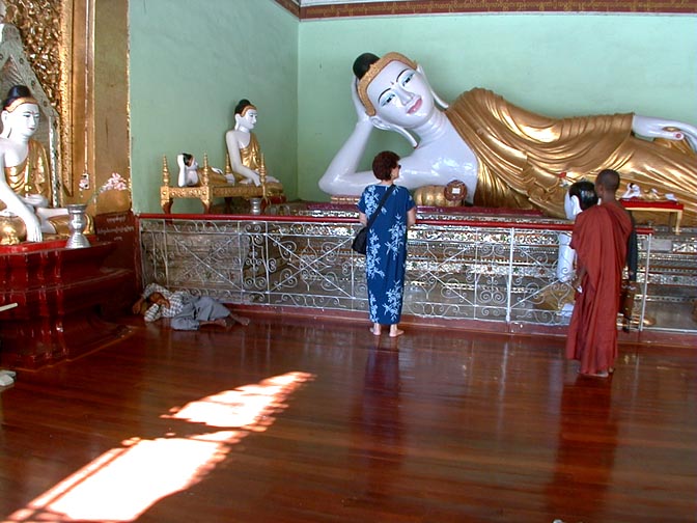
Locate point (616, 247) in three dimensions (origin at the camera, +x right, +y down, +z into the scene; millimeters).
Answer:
(1245, -65, 2648)

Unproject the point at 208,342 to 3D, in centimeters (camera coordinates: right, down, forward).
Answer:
(-78, 46, 319)

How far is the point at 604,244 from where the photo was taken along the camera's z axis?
263cm

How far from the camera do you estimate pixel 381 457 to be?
191 cm

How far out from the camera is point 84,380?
259cm

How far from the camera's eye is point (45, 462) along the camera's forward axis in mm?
1858

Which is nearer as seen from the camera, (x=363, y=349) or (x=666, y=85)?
(x=363, y=349)

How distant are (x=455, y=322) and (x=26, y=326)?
2.37 meters

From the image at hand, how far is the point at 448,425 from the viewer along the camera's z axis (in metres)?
2.15

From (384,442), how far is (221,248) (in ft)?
7.37

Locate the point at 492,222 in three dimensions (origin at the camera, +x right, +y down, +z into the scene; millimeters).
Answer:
(868, -235, 3445)

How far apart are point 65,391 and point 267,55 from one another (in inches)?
167

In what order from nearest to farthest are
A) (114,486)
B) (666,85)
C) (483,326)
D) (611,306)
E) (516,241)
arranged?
(114,486), (611,306), (483,326), (516,241), (666,85)

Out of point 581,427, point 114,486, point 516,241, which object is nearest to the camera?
point 114,486

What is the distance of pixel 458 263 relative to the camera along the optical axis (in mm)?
4352

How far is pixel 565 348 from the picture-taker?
3.04 m

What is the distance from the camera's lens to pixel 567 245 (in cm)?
351

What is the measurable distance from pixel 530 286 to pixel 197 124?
287 centimetres

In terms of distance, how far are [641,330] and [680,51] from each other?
387 centimetres

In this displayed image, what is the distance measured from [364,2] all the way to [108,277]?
4533mm

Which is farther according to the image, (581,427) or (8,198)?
(8,198)

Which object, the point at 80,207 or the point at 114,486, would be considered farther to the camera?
the point at 80,207

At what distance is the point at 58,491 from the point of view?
1.69 m
